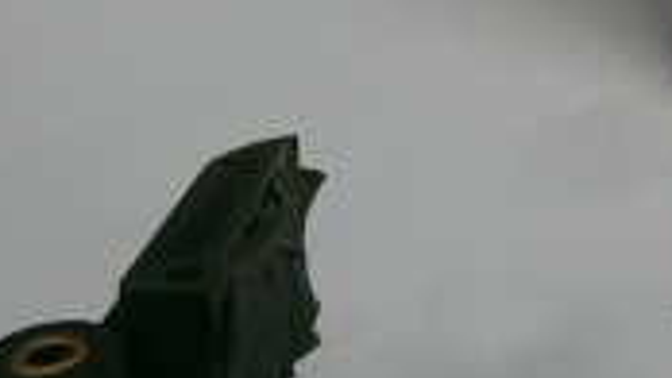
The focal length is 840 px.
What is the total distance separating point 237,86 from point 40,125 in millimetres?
58

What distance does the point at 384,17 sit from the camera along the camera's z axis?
0.958ft

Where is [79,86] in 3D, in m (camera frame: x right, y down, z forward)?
(-0.078, -0.032, 0.268)

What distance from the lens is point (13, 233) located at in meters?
0.23

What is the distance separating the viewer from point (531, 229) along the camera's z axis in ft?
0.75

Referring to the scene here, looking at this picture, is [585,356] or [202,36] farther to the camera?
[202,36]

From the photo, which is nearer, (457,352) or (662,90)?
(457,352)

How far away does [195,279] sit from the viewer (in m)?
0.08

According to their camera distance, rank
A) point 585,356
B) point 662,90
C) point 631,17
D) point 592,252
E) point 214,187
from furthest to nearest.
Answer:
point 631,17, point 662,90, point 592,252, point 585,356, point 214,187

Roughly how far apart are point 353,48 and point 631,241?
0.11m

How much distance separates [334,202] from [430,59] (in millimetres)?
71

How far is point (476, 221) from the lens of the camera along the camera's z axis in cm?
23.0

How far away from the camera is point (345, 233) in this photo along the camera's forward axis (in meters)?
0.23

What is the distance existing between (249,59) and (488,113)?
0.08 metres

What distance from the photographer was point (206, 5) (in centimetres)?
29.6

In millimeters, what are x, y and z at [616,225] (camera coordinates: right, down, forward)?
(79, 10, 228)

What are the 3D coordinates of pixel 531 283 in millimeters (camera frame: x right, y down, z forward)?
(51, 25, 216)

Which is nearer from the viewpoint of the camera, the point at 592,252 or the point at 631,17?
the point at 592,252

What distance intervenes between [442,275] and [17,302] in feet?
0.34

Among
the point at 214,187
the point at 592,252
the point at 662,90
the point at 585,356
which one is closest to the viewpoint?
the point at 214,187

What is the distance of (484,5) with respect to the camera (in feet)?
0.97

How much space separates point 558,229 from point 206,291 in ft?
0.56

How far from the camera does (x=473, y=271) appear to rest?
21.9cm
